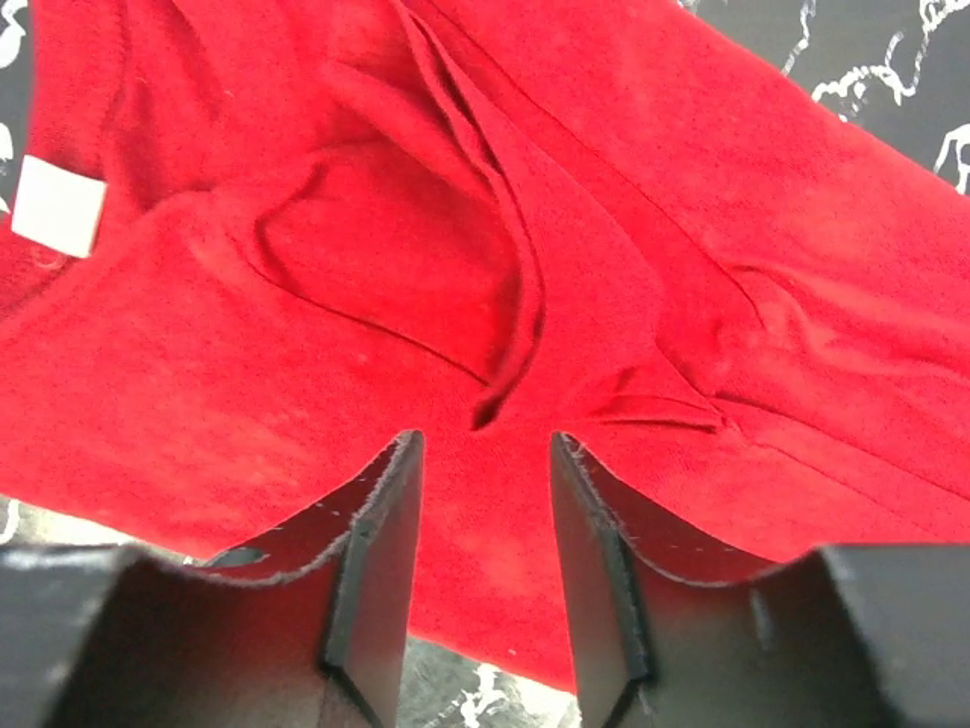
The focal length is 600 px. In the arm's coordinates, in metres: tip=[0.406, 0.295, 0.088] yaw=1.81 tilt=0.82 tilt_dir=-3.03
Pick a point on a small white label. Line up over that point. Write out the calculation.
Small white label: at (58, 203)
Going straight down, the gripper lands at: (461, 414)
Offset right in the picture ~ -0.128 m
Offset up in the picture ~ 0.070 m
Picture right, in the arm's axes = (cos(yaw), sin(yaw)) = (cos(1.81), sin(1.81)) = (-0.237, 0.972)
Picture up, in the arm's axes = (-sin(yaw), cos(yaw)) = (-0.972, -0.237)
Move = offset right * picture right + offset up * picture up = -0.128 * (-0.237, 0.972) + 0.070 * (-0.972, -0.237) = (-0.038, -0.141) m
Goal = tip + move = (0.406, 0.295) + (-0.038, -0.141) = (0.368, 0.154) m
Distance to move = sqrt((-0.038)**2 + (-0.141)**2) = 0.146 m
Lined up before the move (within 0.02 m)? 0.146 >= 0.02, so no
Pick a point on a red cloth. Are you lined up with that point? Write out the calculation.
Red cloth: at (490, 226)
Going straight down, the gripper lands at: (461, 414)
Offset right in the picture ~ 0.009 m
Offset up in the picture ~ 0.064 m
Picture right, in the arm's axes = (cos(yaw), sin(yaw)) = (cos(1.81), sin(1.81)) = (-0.237, 0.972)
Picture up, in the arm's axes = (-sin(yaw), cos(yaw)) = (-0.972, -0.237)
Move = offset right * picture right + offset up * picture up = 0.009 * (-0.237, 0.972) + 0.064 * (-0.972, -0.237) = (-0.064, -0.006) m
Goal = tip + move = (0.406, 0.295) + (-0.064, -0.006) = (0.342, 0.289) m
Distance to move = sqrt((-0.064)**2 + (-0.006)**2) = 0.064 m
Lined up (within 0.02 m)? 0.064 >= 0.02, so no
